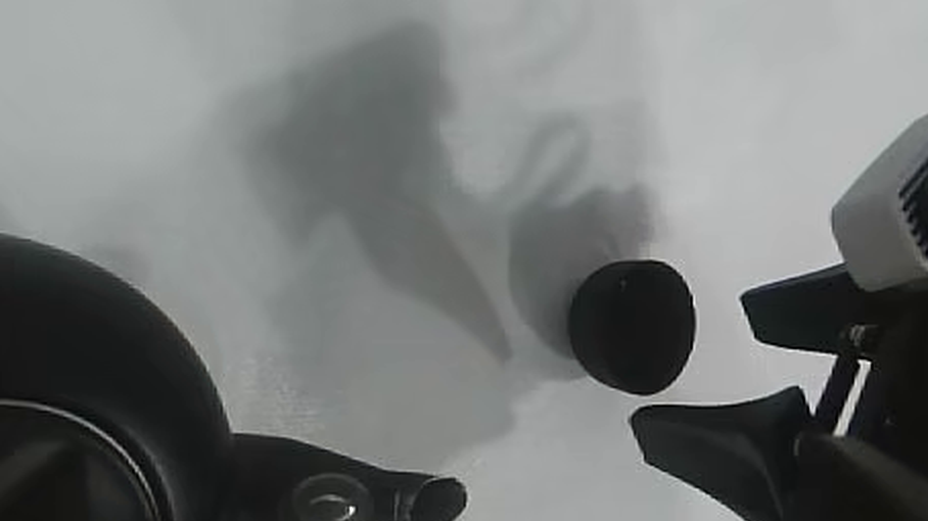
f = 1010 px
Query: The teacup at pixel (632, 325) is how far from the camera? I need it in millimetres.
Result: 378 millimetres
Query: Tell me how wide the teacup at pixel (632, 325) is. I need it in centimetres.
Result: 4.9 centimetres
